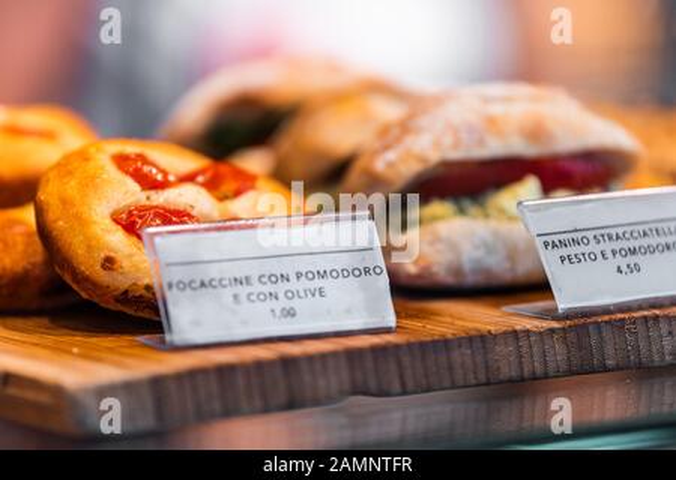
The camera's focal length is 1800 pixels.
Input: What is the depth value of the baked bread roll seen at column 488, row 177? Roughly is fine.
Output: Maybe 82 centimetres.
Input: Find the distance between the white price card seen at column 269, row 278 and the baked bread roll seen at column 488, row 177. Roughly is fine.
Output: Best guess: 19 centimetres.
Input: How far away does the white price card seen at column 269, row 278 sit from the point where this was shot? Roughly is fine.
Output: It's roughly 66 centimetres from the lens.
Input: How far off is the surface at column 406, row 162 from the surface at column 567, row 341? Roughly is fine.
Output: Around 14 centimetres.
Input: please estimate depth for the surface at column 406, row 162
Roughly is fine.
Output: Depth: 80 centimetres.
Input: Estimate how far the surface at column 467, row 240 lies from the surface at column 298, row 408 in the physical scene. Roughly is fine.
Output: Around 18 centimetres.
